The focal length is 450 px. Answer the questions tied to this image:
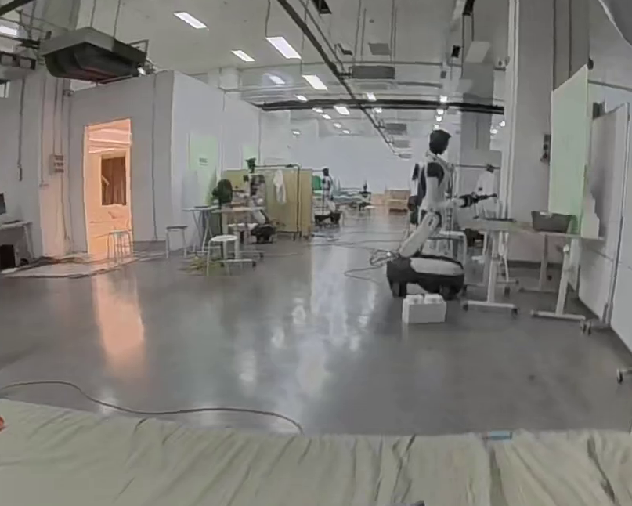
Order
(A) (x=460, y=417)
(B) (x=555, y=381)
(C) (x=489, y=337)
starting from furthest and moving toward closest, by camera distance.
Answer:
(C) (x=489, y=337)
(B) (x=555, y=381)
(A) (x=460, y=417)

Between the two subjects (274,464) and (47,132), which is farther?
(47,132)

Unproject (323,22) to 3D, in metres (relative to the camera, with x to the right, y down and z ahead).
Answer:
(-0.033, -3.982, 7.173)

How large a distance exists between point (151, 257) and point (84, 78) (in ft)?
10.27

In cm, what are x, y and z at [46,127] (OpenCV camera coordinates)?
(-450.3, -218.3, 653.1)

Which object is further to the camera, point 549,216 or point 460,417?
point 549,216

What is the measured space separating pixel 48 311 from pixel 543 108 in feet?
19.51

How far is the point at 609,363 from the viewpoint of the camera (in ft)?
7.42

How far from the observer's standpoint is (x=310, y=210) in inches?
268.60

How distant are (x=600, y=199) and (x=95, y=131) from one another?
737.5 cm

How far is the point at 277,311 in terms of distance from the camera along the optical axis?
3693 mm

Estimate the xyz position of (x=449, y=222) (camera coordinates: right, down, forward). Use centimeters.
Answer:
(137.3, -34.3, 448.6)

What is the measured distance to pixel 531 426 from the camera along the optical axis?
5.468 ft

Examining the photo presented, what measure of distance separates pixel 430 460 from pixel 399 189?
6.11 meters

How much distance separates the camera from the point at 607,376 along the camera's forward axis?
2091 millimetres

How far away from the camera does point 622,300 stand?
254.5 cm

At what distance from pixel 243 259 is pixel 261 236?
1234 millimetres

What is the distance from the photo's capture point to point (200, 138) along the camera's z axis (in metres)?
7.21

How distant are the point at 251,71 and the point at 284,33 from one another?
0.97 meters

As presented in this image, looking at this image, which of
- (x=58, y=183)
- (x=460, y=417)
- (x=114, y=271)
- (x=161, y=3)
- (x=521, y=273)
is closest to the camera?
(x=460, y=417)

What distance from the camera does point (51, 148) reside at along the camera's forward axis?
6660 mm

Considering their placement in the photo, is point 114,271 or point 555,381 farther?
point 114,271

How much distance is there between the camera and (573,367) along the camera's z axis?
2251 mm
